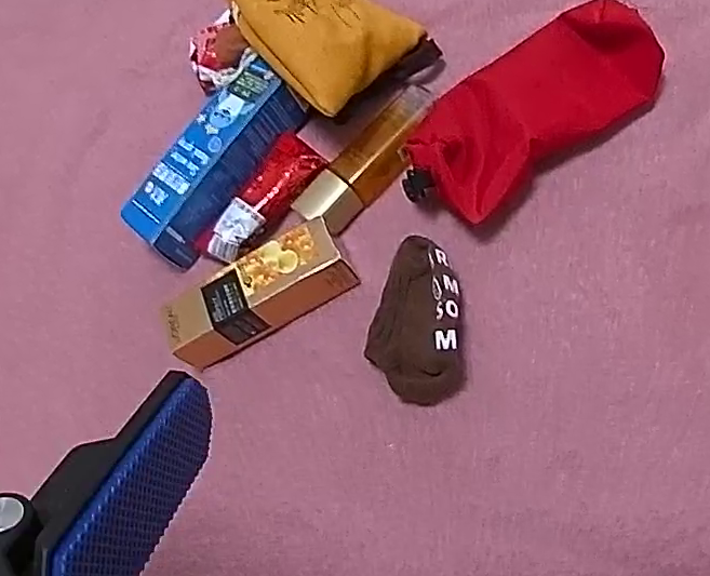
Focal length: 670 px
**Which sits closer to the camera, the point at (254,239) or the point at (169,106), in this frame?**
The point at (254,239).

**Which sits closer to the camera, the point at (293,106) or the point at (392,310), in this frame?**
The point at (392,310).

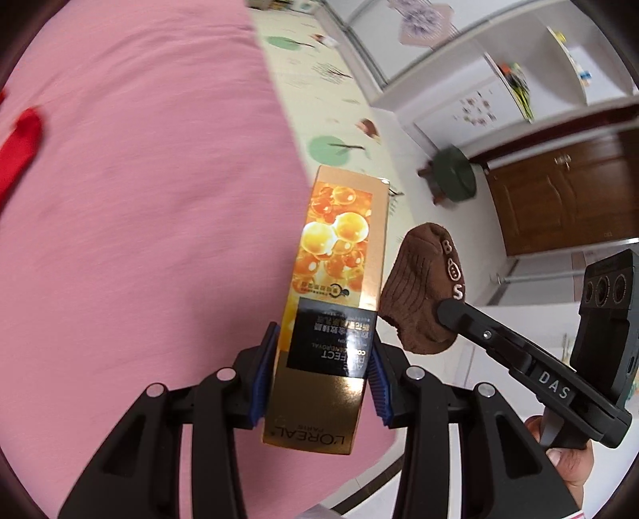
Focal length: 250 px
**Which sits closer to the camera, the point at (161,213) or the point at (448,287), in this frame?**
The point at (448,287).

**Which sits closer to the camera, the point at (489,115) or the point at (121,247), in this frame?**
The point at (121,247).

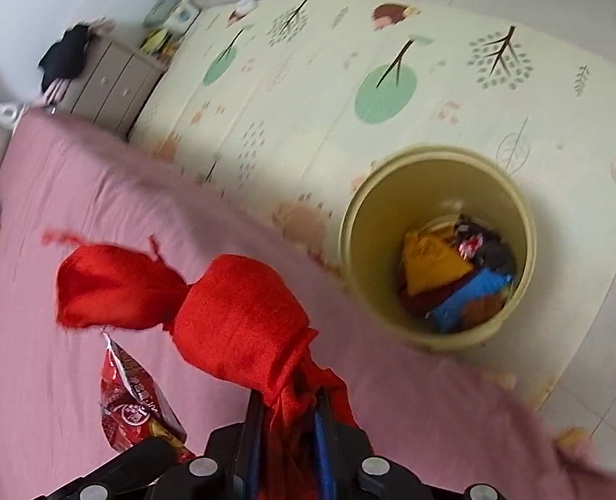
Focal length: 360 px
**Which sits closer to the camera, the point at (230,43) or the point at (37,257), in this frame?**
The point at (37,257).

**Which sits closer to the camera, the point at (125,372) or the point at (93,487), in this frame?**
The point at (93,487).

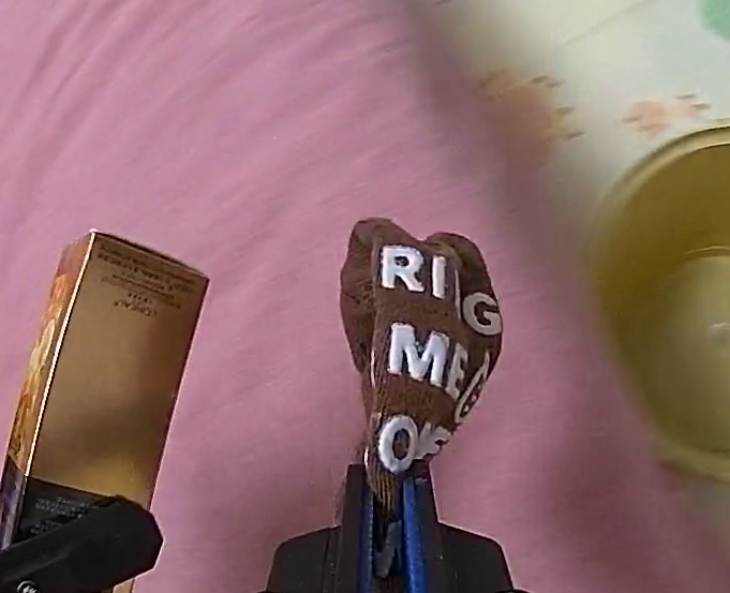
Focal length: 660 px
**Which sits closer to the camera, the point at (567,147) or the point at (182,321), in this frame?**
The point at (182,321).

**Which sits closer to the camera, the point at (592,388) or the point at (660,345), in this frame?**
The point at (592,388).

